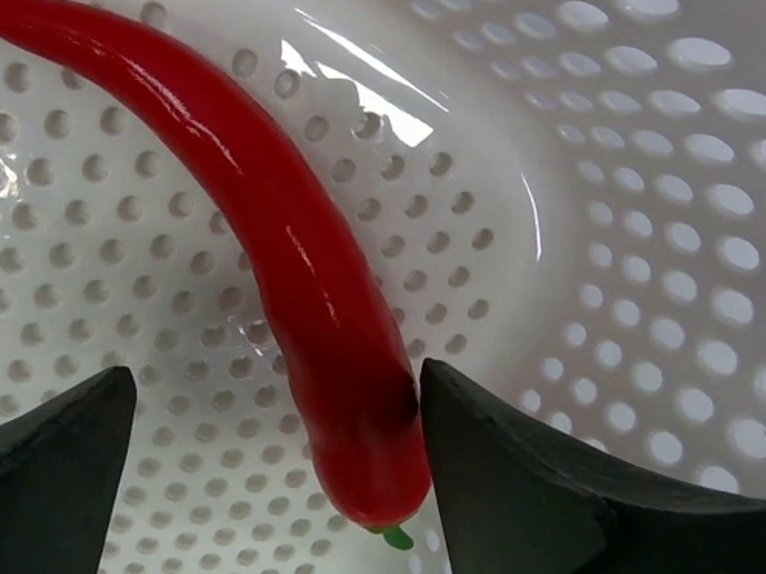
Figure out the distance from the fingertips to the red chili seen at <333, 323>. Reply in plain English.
Right now, the red chili seen at <333, 323> is 29 millimeters from the gripper tips.

